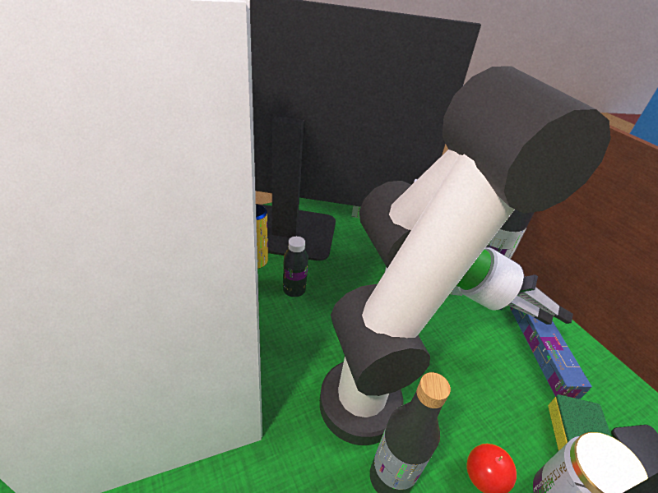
> Let me know the depth of the box at (553, 357). Roughly is fine.
about 685 mm
> At what distance from the camera does point (628, 232) appear? Roughly is fine.
about 1002 mm
> which one closer to camera, point (563, 121) or the bottle at (410, 438)?
point (563, 121)
